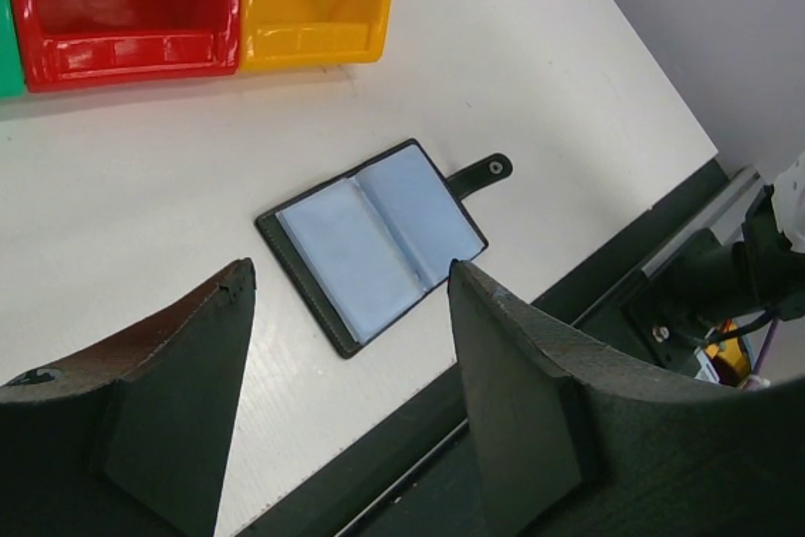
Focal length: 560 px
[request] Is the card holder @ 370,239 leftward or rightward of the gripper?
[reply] right
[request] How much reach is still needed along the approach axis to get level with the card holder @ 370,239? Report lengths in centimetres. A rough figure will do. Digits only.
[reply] 13
